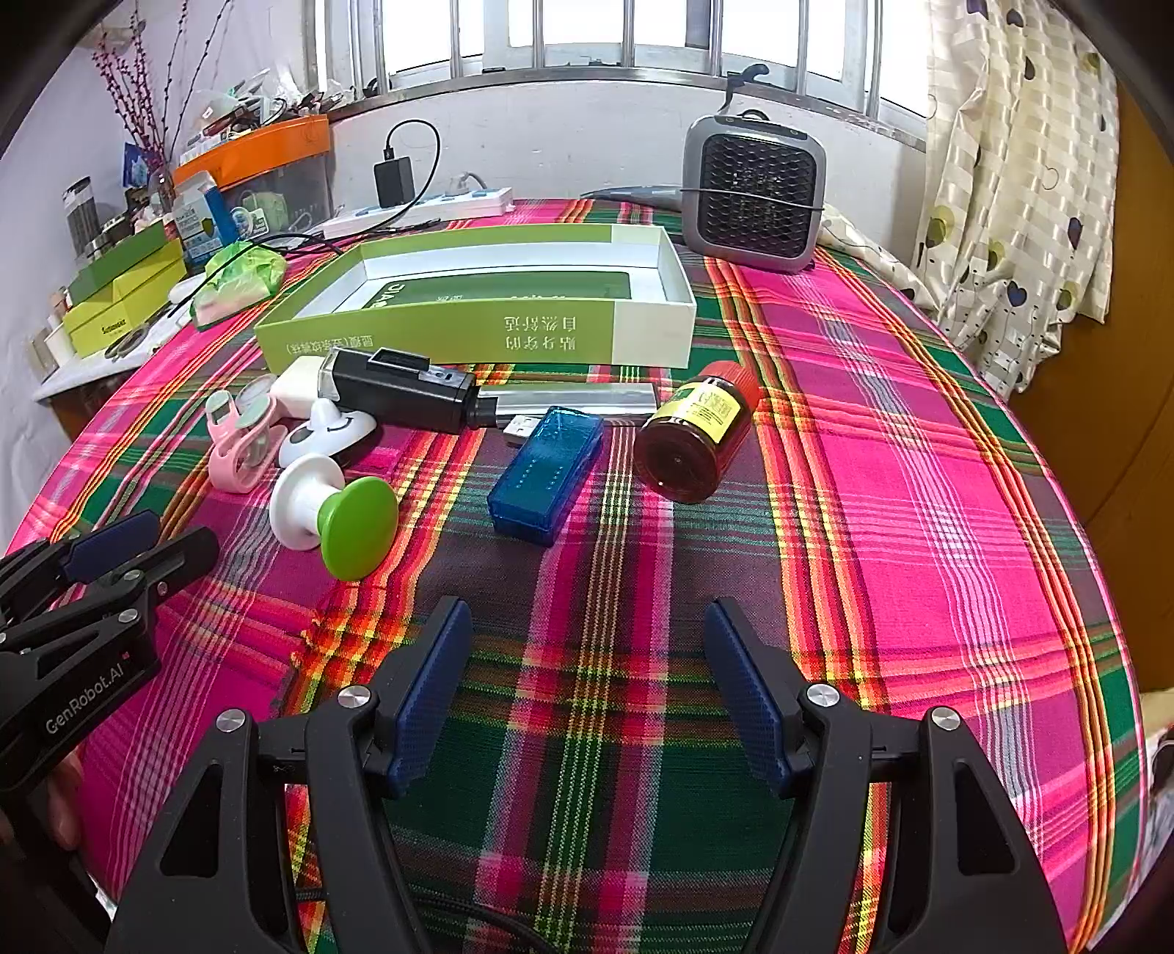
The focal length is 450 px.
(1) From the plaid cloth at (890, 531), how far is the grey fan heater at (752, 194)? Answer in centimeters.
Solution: A string stretched from the plaid cloth at (890, 531) to the grey fan heater at (752, 194) would measure 28 centimeters.
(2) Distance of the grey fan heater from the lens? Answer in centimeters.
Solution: The depth of the grey fan heater is 28 centimeters.
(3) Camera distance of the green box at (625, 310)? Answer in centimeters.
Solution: The green box at (625, 310) has a depth from the camera of 19 centimeters.
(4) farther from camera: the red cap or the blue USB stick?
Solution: Comparing the blue USB stick and the red cap, the more distant object is the red cap.
